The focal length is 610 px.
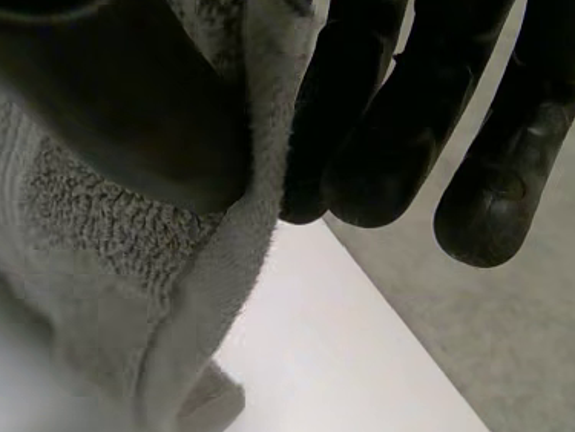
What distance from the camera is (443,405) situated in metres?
0.666

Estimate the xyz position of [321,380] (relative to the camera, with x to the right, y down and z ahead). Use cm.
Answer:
(3.0, 14.5, 52.3)

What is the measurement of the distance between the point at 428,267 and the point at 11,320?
1.644 ft

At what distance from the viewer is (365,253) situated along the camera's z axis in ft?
2.464

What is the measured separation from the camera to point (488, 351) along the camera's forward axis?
70.4cm

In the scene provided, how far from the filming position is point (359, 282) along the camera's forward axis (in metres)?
0.721

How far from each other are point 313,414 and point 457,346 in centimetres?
30.0

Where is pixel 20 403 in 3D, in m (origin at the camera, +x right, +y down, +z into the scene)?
(-0.141, 0.099, 0.310)

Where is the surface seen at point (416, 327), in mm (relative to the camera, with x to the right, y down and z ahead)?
(159, 138, 737)

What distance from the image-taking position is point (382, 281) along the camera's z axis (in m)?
0.746

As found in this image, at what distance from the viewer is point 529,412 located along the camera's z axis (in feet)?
2.273

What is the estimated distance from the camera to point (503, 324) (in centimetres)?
69.2

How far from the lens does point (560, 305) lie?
66.2 cm

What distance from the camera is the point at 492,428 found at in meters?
0.714

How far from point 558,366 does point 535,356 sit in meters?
0.027
